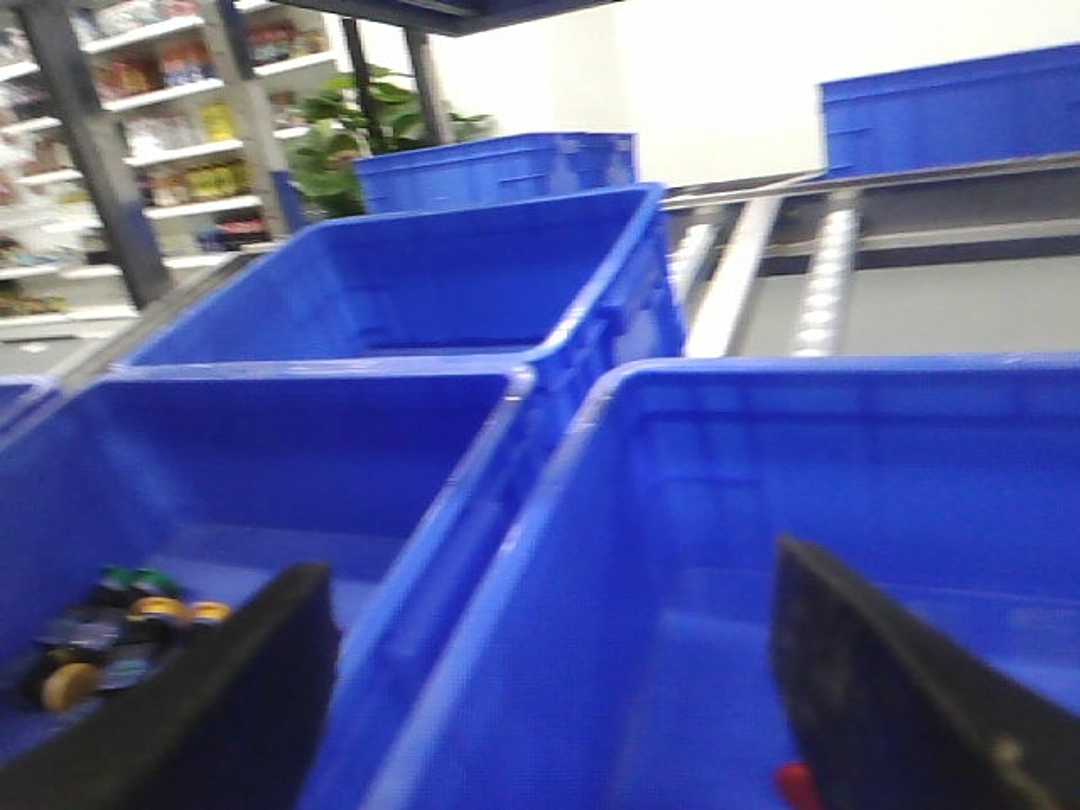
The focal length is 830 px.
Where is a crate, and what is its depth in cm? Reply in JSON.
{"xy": [537, 164], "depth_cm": 160.7}
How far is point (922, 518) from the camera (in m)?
0.473
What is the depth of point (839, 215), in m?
1.047
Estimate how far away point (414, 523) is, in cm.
65.2
